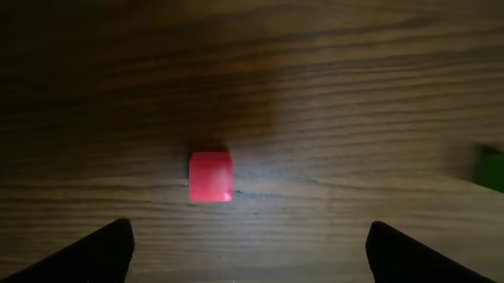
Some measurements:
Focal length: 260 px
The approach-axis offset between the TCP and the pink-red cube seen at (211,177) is 5.7 cm.
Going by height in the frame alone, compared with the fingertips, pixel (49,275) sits lower.
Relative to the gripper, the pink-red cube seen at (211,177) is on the left.
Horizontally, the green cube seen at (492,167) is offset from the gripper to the right.
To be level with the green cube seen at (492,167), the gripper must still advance 10.4 cm.
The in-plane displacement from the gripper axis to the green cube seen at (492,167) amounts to 19.0 cm right and 3.1 cm down.
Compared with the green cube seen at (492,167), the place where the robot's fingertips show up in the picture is lower.
